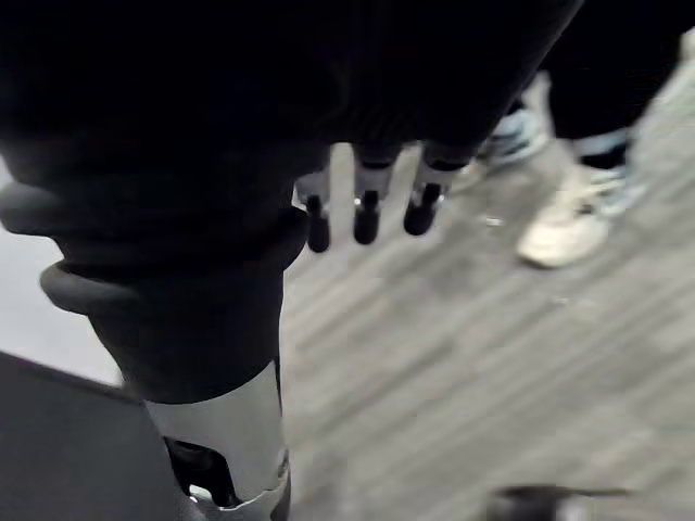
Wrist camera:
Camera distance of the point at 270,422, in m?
~0.082 meters
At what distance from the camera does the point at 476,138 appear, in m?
~0.072 meters
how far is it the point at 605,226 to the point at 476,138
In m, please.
~0.693 meters
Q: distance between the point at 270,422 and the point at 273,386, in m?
~0.008 meters
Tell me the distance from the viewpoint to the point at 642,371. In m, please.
~0.484 meters
